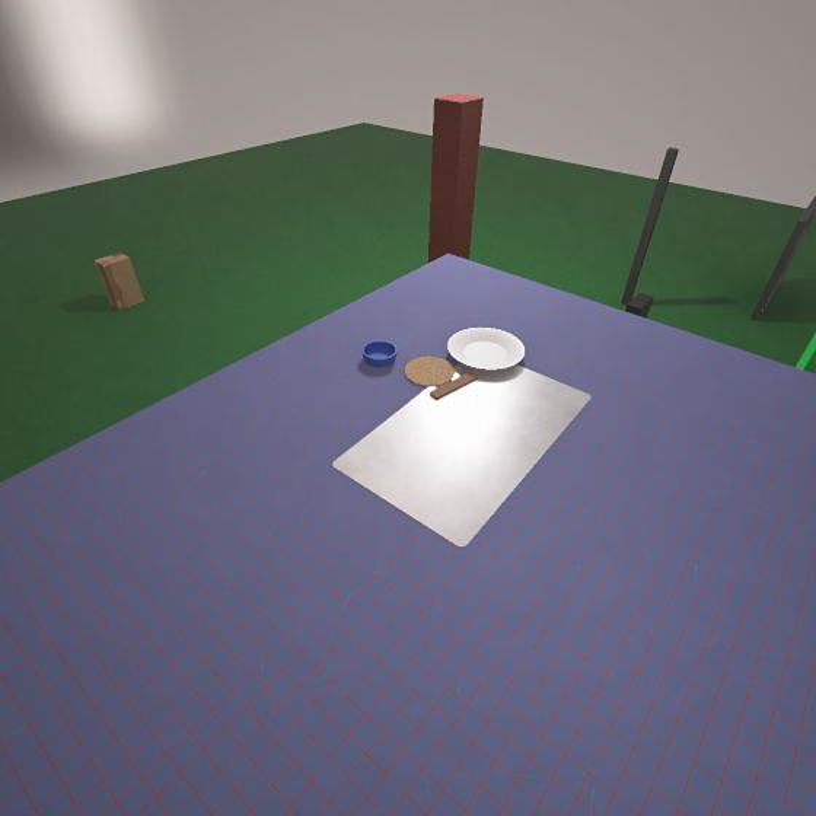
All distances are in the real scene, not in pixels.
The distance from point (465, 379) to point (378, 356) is 8 in.
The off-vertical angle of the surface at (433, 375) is 90 deg.
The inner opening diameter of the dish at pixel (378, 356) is 3 in.
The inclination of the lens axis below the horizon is 39 deg.
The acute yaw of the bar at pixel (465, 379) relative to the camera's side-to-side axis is 39 deg.
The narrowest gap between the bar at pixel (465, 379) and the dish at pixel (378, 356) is 5 in.
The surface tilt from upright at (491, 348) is 88 deg.
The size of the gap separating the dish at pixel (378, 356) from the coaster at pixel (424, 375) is 1 in.
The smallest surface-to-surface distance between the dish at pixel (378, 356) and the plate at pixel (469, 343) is 4 in.
